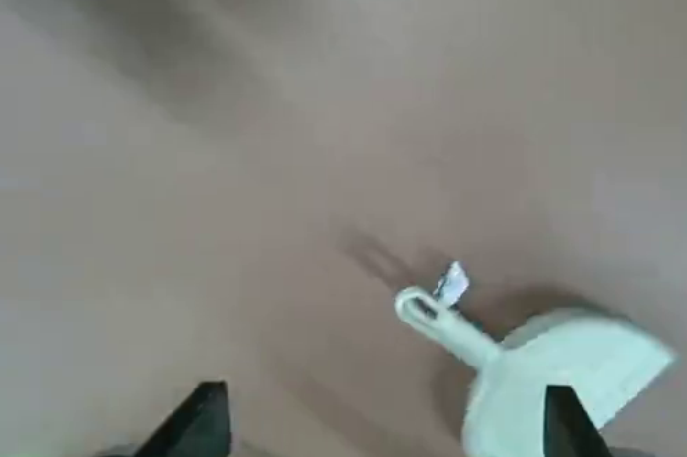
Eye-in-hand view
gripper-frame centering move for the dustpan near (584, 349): right: 17 centimeters / down: 14 centimeters
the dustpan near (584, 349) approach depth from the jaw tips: 39 centimeters
